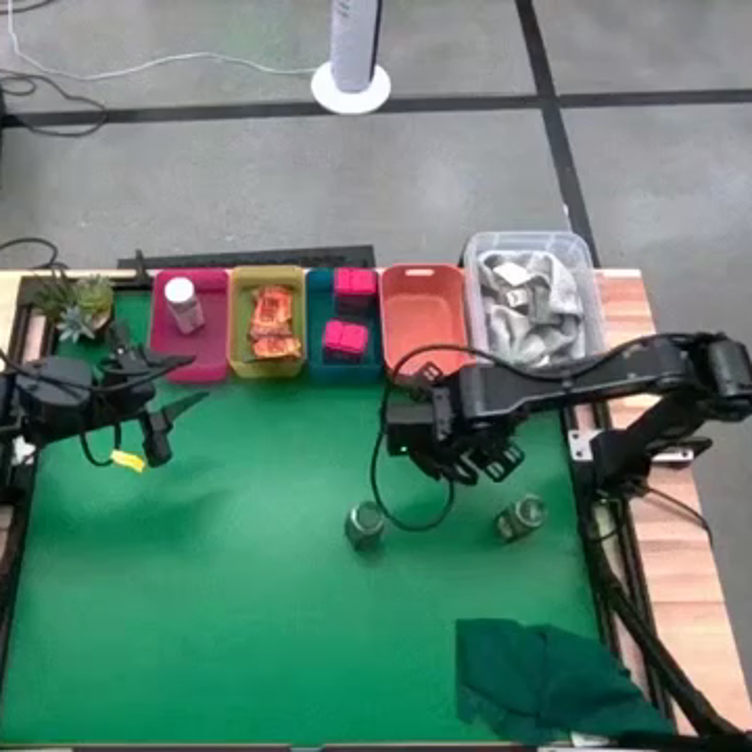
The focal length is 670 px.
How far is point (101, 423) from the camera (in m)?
0.781
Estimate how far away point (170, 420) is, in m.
0.794
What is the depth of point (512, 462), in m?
0.872
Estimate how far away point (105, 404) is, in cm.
77.5
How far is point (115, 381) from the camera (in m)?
0.753
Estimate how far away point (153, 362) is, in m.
0.815
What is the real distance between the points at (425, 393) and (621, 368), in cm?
27.2
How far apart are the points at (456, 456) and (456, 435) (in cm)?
14.4
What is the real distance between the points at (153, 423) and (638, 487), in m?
0.660
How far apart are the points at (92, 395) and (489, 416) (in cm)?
44.5
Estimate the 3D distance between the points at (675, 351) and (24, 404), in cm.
67.8
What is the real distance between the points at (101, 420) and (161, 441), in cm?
7.4
